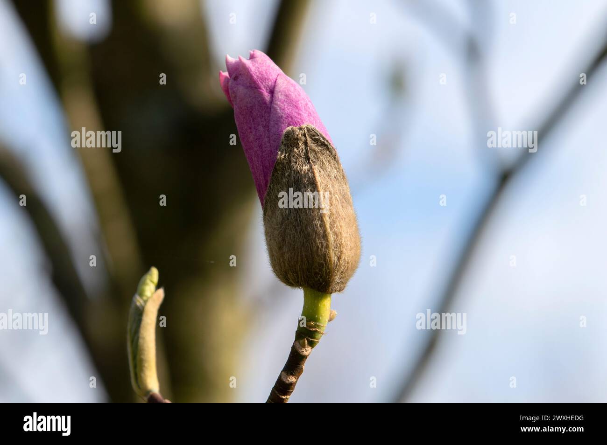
depth of the pale green leaf sheath
A rough figure will do. Answer: About 0.25 m.
Checking: how far is pixel (337, 249) from my camera right now? A rough figure will do. Answer: Around 0.26 m.
How far off is the magnolia flower bud at pixel (293, 176) from the pale green leaf sheath at pixel (144, 335)? A rough figure will do. Answer: Looks like 0.06 m.
